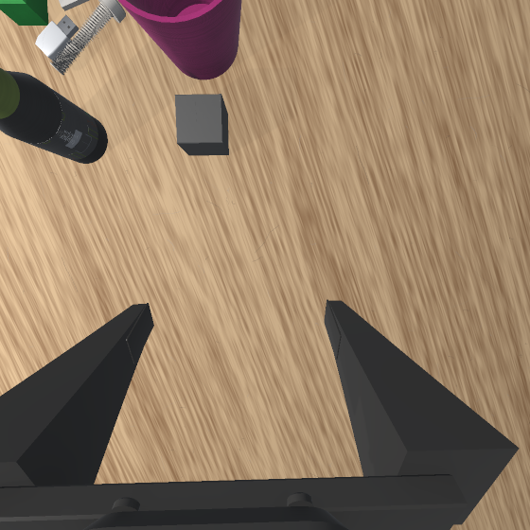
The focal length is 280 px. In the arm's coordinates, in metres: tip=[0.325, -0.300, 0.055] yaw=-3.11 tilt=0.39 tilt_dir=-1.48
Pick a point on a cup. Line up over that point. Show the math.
Cup: pixel (192, 34)
Where the gripper would land: (253, 270)
Gap right in the image ≈ -0.032 m
Gap up in the image ≈ 0.162 m
Image right, in the arm's axes = (cos(yaw), sin(yaw)) = (cos(-3.11), sin(-3.11)) = (-1.000, -0.032)
Image up, in the arm's axes = (-sin(yaw), cos(yaw)) = (0.032, -1.000)
Move = gap right × image right + gap up × image up = -0.032 × (-1.000, -0.032) + 0.162 × (0.032, -1.000) = (0.037, -0.161) m
Goal = tip + move = (0.325, -0.300) + (0.037, -0.161) = (0.362, -0.461) m
Distance to move = √(0.037² + (-0.161)²) = 0.165 m
Already lined up (within 0.02 m)? 0.165 ≥ 0.02, so no
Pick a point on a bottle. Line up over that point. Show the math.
Bottle: pixel (48, 119)
Where the gripper would land: (253, 270)
Gap right in the image ≈ -0.133 m
Gap up in the image ≈ 0.114 m
Image right, in the arm's axes = (cos(yaw), sin(yaw)) = (cos(-3.11), sin(-3.11)) = (-1.000, -0.032)
Image up, in the arm's axes = (-sin(yaw), cos(yaw)) = (0.032, -1.000)
Move = gap right × image right + gap up × image up = -0.133 × (-1.000, -0.032) + 0.114 × (0.032, -1.000) = (0.137, -0.110) m
Goal = tip + move = (0.325, -0.300) + (0.137, -0.110) = (0.462, -0.410) m
Distance to move = √(0.137² + (-0.110)²) = 0.176 m
Already lined up (within 0.02 m)? 0.176 ≥ 0.02, so no
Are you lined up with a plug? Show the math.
Plug: pixel (56, 37)
Where the gripper would land: (253, 270)
Gap right in the image ≈ -0.164 m
Gap up in the image ≈ 0.204 m
Image right, in the arm's axes = (cos(yaw), sin(yaw)) = (cos(-3.11), sin(-3.11)) = (-1.000, -0.032)
Image up, in the arm's axes = (-sin(yaw), cos(yaw)) = (0.032, -1.000)
Move = gap right × image right + gap up × image up = -0.164 × (-1.000, -0.032) + 0.204 × (0.032, -1.000) = (0.171, -0.199) m
Goal = tip + move = (0.325, -0.300) + (0.171, -0.199) = (0.496, -0.499) m
Distance to move = √(0.171² + (-0.199)²) = 0.262 m
Lined up (within 0.02 m)? 0.262 ≥ 0.02, so no
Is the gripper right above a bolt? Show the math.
Bolt: pixel (88, 33)
Where the gripper would land: (253, 270)
Gap right in the image ≈ -0.134 m
Gap up in the image ≈ 0.204 m
Image right, in the arm's axes = (cos(yaw), sin(yaw)) = (cos(-3.11), sin(-3.11)) = (-1.000, -0.032)
Image up, in the arm's axes = (-sin(yaw), cos(yaw)) = (0.032, -1.000)
Move = gap right × image right + gap up × image up = -0.134 × (-1.000, -0.032) + 0.204 × (0.032, -1.000) = (0.141, -0.200) m
Goal = tip + move = (0.325, -0.300) + (0.141, -0.200) = (0.466, -0.500) m
Distance to move = √(0.141² + (-0.200)²) = 0.245 m
Lined up (within 0.02 m)? 0.245 ≥ 0.02, so no
